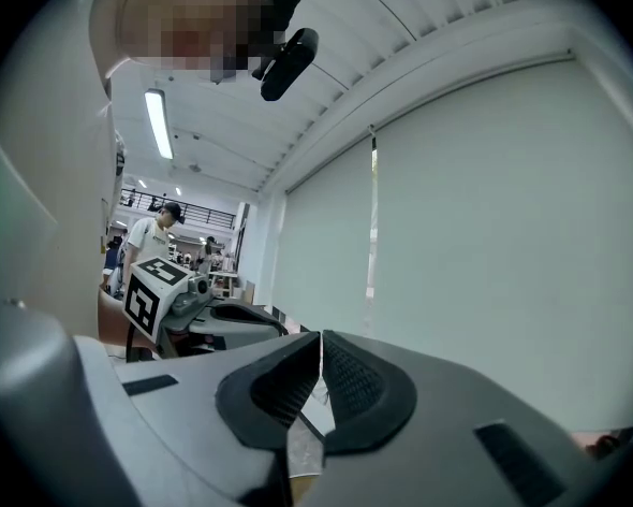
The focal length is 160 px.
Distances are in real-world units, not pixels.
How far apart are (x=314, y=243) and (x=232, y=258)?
3.703 meters

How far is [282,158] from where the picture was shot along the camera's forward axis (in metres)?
2.346

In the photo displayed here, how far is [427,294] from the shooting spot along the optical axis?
0.755 meters

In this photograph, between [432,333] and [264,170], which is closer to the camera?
[432,333]

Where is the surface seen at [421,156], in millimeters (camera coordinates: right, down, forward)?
(691, -648, 865)

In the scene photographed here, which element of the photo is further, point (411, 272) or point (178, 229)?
point (178, 229)

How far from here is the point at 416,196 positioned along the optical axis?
882 millimetres

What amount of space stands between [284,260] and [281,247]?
0.292 metres

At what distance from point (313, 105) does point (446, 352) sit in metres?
2.339

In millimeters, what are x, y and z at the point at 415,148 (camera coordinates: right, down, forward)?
(682, -727, 897)

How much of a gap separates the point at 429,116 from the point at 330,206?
116.6 cm

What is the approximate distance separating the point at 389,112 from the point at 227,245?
16.912ft

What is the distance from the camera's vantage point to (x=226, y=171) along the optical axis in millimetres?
2751

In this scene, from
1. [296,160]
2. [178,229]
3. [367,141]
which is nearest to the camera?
[367,141]

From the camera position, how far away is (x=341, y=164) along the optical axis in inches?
62.27

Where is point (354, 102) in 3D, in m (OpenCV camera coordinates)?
(0.323, -1.323, 1.092)

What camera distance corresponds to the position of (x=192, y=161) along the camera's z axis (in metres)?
2.372

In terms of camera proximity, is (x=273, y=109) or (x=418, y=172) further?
(x=273, y=109)

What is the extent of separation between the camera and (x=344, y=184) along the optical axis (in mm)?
1490

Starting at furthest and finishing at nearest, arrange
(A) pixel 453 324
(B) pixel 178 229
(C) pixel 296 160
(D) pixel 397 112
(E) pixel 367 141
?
(B) pixel 178 229 → (C) pixel 296 160 → (E) pixel 367 141 → (D) pixel 397 112 → (A) pixel 453 324

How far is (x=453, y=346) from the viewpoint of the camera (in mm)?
585

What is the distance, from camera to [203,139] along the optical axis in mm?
1852

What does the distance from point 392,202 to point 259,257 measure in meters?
2.392
